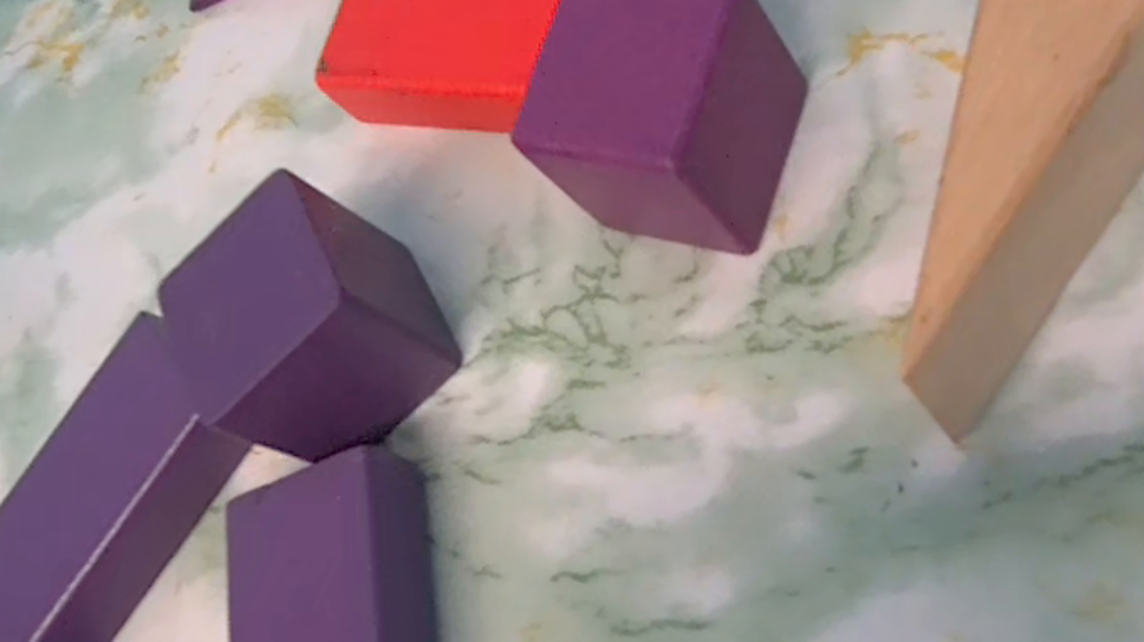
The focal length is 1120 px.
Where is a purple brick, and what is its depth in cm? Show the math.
Position in the image: (660, 114)
Edges: (540, 59), (792, 137)
Span in the image = sqrt((792 - 540)^2 + (137 - 59)^2) = 264 px
Physical span ≈ 3.9 cm
Distance = focal length * physical span / span in the image = 1120 * 3.9 / 264 = 16.5 cm
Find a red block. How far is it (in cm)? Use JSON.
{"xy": [447, 10], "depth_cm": 19.5}
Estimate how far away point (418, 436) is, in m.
0.188
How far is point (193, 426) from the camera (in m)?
0.193
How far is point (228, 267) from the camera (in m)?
0.175
